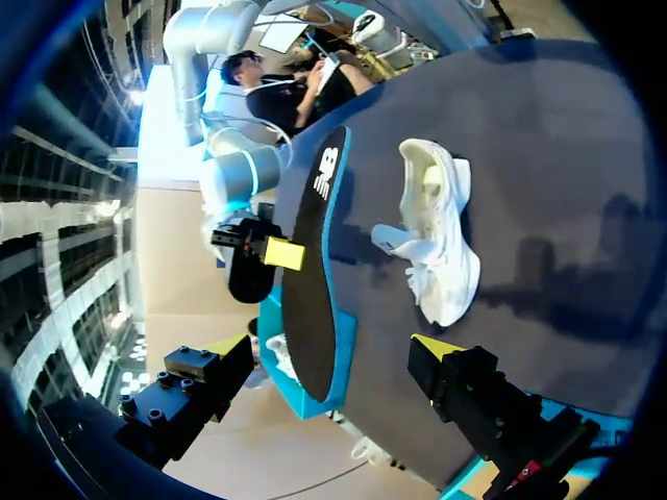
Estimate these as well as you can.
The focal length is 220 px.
From the viewpoint of this photo, the surface at (436,426) is 30cm away.
The depth offset of the surface at (349,442) relative to the surface at (490,183) is 110cm.
Relative to the camera, the surface at (471,184) sits at a depth of 30cm.
Of the two, the surface at (254,73) and the surface at (177,408), the one nearest the camera is the surface at (177,408).
Between the surface at (490,183) and the surface at (254,73), the distance is 146cm.
In this image, the depth of the surface at (271,230) is roughly 27cm.
Measured in 3D, the distance from the surface at (436,426) to the surface at (471,184) is 46cm.
